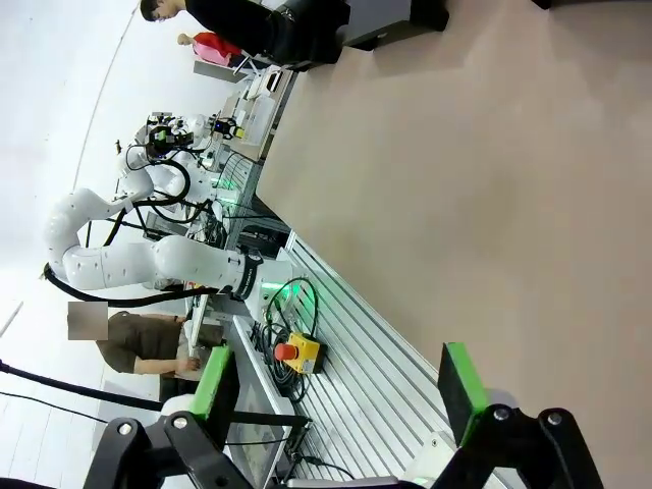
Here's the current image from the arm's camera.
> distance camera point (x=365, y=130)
approx. 603 millimetres
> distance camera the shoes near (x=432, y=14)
approx. 448 millimetres
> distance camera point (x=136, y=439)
approx. 92 millimetres
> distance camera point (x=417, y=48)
approx. 515 millimetres
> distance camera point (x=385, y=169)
approx. 519 millimetres
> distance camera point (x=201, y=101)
approx. 4306 millimetres
